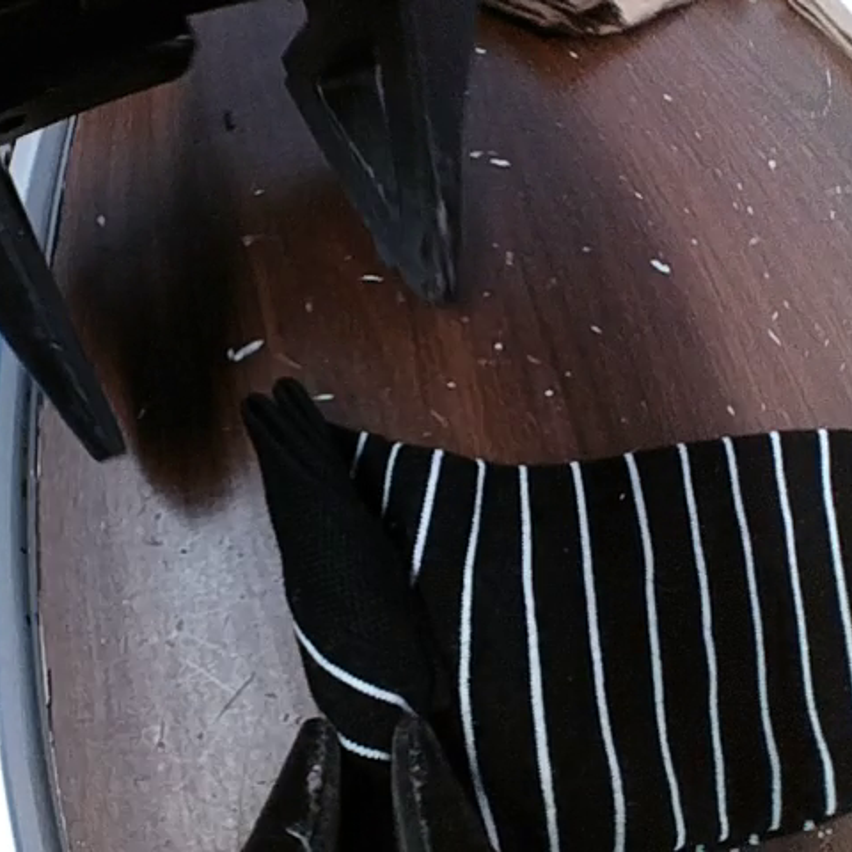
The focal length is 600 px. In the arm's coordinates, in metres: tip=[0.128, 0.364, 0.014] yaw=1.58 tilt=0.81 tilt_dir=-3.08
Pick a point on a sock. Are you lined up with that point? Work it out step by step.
Sock: at (655, 646)
Where the gripper would land if it went straight down: (367, 744)
Error right in the image ≈ 0.054 m
Error up in the image ≈ 0.014 m
Image right, in the arm's axes = (cos(yaw), sin(yaw)) = (cos(1.58), sin(1.58)) = (-0.009, 1.000)
Image up, in the arm's axes = (-sin(yaw), cos(yaw)) = (-1.000, -0.009)
Move = error right × image right + error up × image up = 0.054 × (-0.009, 1.000) + 0.014 × (-1.000, -0.009) = (-0.014, 0.054) m
Goal = tip + move = (0.128, 0.364) + (-0.014, 0.054) = (0.114, 0.418) m
Length of the move = √((-0.014)² + 0.054²) = 0.056 m
Lined up (within 0.02 m)? 0.056 ≥ 0.02, so no
